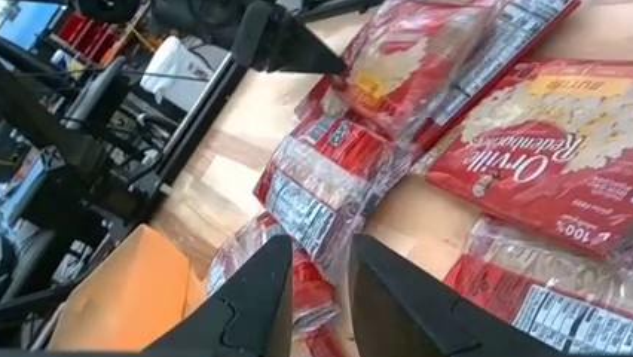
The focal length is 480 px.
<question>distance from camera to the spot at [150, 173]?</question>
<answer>roughly 29.4 inches</answer>
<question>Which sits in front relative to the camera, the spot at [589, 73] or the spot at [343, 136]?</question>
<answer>the spot at [589, 73]</answer>
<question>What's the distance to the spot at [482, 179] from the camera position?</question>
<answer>roughly 10.2 inches</answer>
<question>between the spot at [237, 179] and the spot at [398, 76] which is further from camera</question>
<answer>the spot at [237, 179]</answer>
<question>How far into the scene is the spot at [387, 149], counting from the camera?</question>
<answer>roughly 13.2 inches</answer>
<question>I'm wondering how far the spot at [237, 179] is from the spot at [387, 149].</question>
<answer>roughly 9.9 inches</answer>
